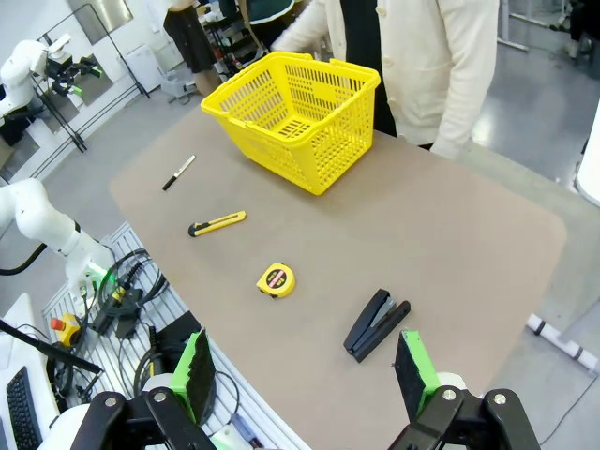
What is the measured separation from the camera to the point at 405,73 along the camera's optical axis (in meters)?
0.689

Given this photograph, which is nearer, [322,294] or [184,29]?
[322,294]

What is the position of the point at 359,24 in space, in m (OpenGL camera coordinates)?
(0.137, 0.481, -0.680)

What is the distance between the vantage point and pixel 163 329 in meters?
0.795

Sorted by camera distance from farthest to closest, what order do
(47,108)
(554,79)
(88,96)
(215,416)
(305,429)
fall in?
(88,96) → (47,108) → (554,79) → (215,416) → (305,429)

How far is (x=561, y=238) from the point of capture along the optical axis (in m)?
0.500

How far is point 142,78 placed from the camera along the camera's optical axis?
3756 millimetres

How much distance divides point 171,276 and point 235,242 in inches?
6.57

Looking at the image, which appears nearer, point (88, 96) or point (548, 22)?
point (548, 22)

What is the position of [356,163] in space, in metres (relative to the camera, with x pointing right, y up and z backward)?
(0.126, 0.154, -0.744)

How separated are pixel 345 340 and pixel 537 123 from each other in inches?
88.75

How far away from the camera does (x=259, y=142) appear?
687 millimetres

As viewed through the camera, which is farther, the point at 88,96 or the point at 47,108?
the point at 88,96

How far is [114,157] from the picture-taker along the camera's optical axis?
3.152 meters

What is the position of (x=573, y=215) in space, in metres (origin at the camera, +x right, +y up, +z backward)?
(1.475, 0.094, -1.414)

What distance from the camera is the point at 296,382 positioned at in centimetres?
50.8

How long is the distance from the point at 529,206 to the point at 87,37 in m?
4.612

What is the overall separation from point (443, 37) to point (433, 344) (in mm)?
602

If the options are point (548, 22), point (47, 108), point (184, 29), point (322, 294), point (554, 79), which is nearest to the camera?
point (322, 294)

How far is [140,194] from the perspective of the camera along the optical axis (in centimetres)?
93.1

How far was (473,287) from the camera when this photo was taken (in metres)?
0.512

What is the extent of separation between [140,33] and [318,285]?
14.576 feet

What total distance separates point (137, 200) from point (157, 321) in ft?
1.172
